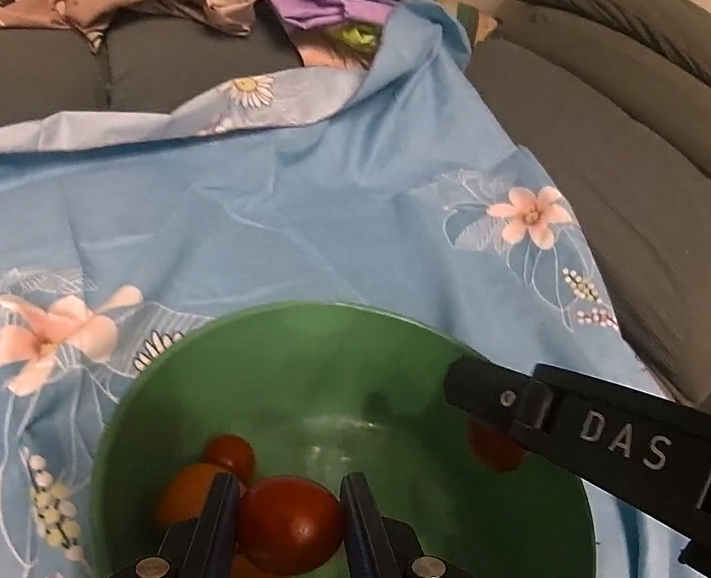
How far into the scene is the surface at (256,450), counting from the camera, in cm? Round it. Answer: Roughly 21 cm
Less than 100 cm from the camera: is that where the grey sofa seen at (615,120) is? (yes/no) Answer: Yes
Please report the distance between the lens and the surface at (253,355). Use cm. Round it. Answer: Roughly 21 cm
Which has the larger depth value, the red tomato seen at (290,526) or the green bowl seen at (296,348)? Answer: The green bowl
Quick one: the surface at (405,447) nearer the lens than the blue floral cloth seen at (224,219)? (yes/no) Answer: Yes
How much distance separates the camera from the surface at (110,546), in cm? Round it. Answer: Roughly 10 cm
